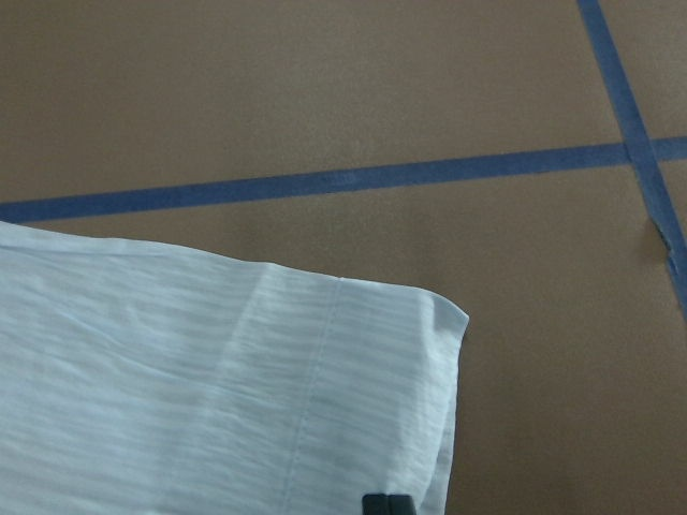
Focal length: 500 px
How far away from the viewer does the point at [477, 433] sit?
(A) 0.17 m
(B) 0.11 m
A

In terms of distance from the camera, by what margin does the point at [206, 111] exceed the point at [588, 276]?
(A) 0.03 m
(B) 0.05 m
A

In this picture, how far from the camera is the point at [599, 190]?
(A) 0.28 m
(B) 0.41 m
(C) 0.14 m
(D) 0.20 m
D

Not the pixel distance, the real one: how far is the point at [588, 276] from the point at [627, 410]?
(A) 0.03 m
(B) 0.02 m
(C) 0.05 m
C

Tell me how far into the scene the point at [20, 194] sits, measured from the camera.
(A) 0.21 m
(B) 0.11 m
A

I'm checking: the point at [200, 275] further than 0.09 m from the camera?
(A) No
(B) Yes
B

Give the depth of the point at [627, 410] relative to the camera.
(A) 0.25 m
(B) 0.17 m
B

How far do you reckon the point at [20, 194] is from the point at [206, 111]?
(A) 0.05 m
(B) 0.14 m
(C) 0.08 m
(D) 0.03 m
C

